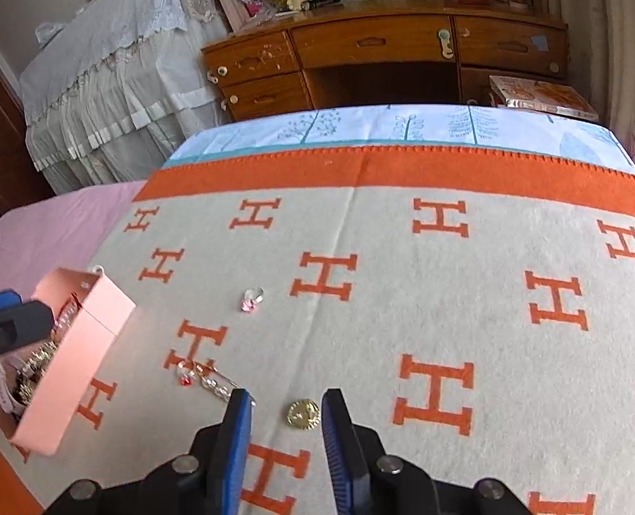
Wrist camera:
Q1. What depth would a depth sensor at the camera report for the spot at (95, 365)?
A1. Around 24.9cm.

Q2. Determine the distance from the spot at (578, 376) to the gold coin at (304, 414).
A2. Around 17.4cm.

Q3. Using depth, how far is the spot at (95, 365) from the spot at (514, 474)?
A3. Around 32.7cm.

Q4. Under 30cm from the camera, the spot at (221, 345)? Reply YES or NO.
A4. YES.

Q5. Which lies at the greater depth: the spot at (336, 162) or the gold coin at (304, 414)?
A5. The spot at (336, 162).

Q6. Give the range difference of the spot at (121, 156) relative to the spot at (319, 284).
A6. Around 113.0cm.

